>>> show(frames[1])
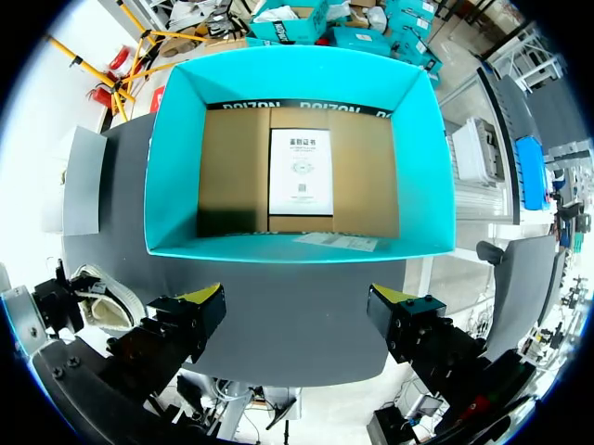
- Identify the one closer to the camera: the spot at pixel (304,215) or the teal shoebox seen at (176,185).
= teal shoebox seen at (176,185)
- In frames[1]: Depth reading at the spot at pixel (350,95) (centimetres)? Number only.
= 29.6
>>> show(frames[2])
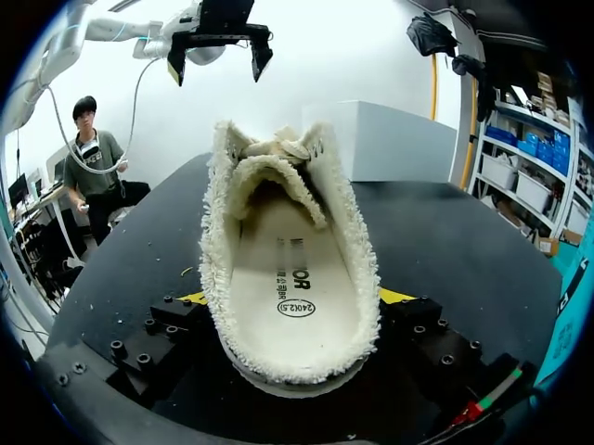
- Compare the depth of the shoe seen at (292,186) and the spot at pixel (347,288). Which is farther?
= shoe seen at (292,186)
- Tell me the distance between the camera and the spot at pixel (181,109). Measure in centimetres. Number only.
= 113.1
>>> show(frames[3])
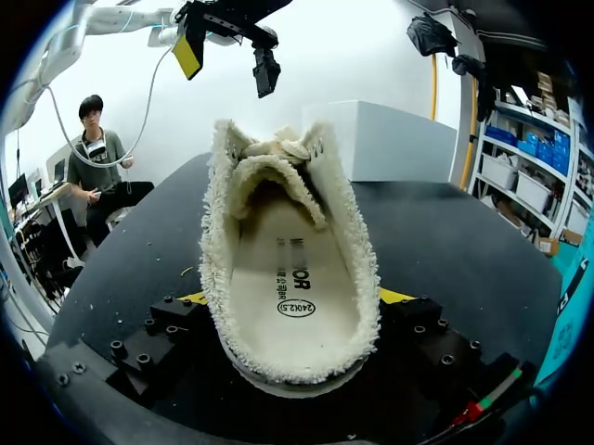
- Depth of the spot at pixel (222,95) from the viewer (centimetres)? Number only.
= 115.0
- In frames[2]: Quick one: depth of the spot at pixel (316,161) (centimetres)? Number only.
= 12.5
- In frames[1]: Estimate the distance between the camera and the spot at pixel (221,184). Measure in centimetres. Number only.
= 34.3
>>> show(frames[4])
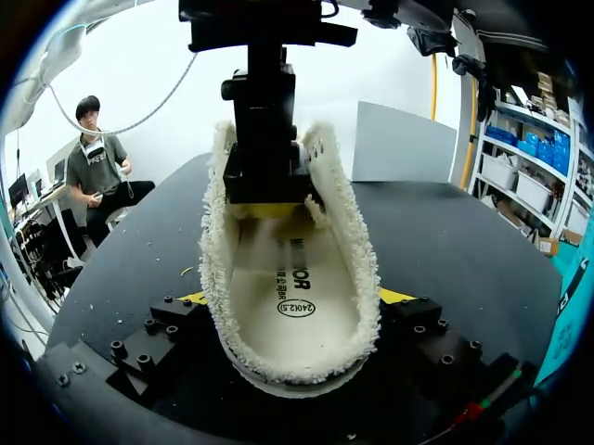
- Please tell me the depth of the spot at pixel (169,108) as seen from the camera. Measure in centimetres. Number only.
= 109.9
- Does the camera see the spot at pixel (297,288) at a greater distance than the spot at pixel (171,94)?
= nope
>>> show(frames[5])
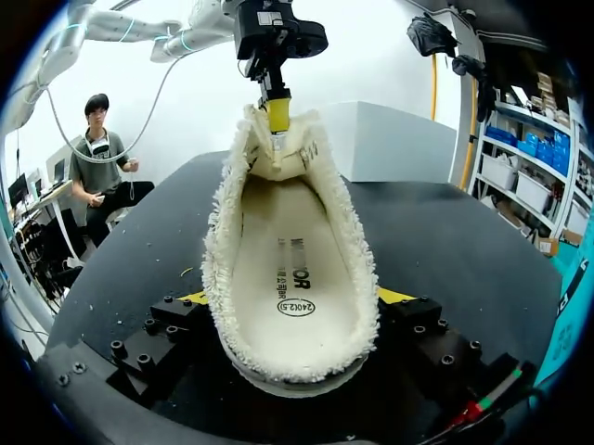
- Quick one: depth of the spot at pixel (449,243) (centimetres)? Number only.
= 17.1
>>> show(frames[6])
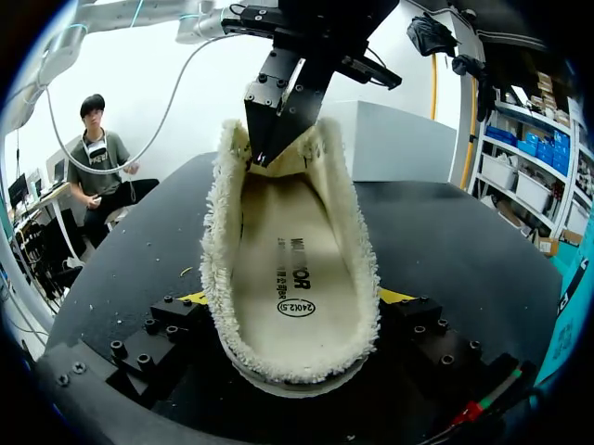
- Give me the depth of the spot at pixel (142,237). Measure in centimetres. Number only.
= 16.7
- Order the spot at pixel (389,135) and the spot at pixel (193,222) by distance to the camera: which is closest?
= spot at pixel (193,222)
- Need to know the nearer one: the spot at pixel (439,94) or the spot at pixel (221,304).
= spot at pixel (221,304)
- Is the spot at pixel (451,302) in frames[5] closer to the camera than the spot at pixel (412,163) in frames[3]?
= yep
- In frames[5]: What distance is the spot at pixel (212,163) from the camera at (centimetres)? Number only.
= 44.7
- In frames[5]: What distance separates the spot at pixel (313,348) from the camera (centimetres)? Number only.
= 6.5
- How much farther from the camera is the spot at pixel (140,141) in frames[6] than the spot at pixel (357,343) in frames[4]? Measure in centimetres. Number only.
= 109.3
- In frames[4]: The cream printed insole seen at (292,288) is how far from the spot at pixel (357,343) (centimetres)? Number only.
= 4.6
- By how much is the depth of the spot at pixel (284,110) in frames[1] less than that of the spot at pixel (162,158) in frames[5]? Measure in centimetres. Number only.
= 94.1
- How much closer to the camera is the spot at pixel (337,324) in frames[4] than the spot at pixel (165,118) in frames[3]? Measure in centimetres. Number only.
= 105.0
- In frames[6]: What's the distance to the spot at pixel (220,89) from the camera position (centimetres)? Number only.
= 112.1
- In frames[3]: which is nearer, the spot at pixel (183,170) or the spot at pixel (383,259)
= spot at pixel (383,259)
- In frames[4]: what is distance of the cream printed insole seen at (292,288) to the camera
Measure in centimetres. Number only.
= 10.1
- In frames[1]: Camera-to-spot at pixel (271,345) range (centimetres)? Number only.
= 35.3
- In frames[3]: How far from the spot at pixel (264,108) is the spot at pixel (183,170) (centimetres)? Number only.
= 109.2
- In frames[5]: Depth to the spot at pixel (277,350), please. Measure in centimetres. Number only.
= 6.3
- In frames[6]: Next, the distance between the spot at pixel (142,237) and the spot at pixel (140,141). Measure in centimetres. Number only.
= 167.9
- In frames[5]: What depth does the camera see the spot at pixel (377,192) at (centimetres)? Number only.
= 28.8
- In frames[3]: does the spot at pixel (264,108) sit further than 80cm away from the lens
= yep
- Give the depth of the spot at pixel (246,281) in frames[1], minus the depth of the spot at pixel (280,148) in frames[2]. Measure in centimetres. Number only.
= 19.5
